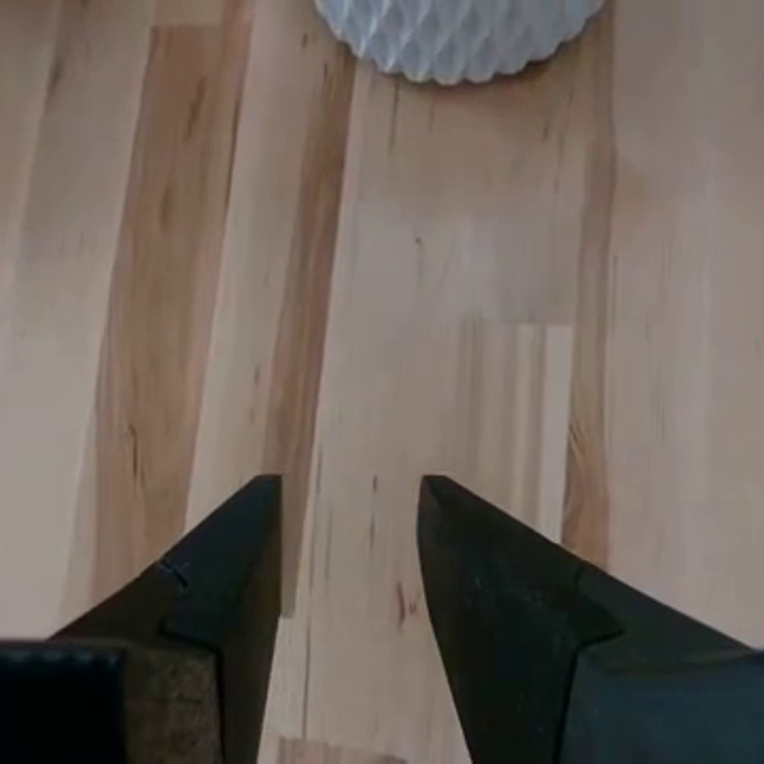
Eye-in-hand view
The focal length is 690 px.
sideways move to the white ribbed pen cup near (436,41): 0.036 m right.
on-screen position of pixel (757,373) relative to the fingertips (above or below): Above.
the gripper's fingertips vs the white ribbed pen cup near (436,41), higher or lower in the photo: Lower.
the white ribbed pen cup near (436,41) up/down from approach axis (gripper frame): 0.087 m up.
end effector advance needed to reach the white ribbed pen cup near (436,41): 0.163 m.
